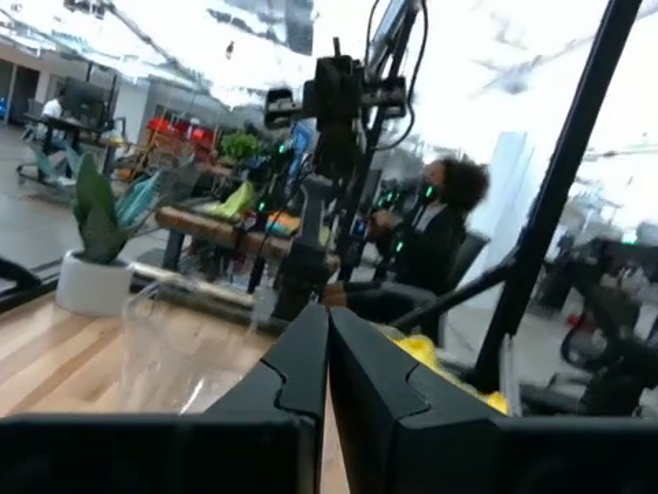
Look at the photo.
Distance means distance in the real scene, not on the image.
Between pixel (37, 139) and pixel (473, 33), what's the distance?
15ft

Pixel (357, 335) nearer to the lens than pixel (37, 139)? Yes or no?
Yes

How much depth separates pixel (473, 33) from pixel (125, 118)?
2ft

How much distance separates the camera from pixel (629, 179)?
14ft

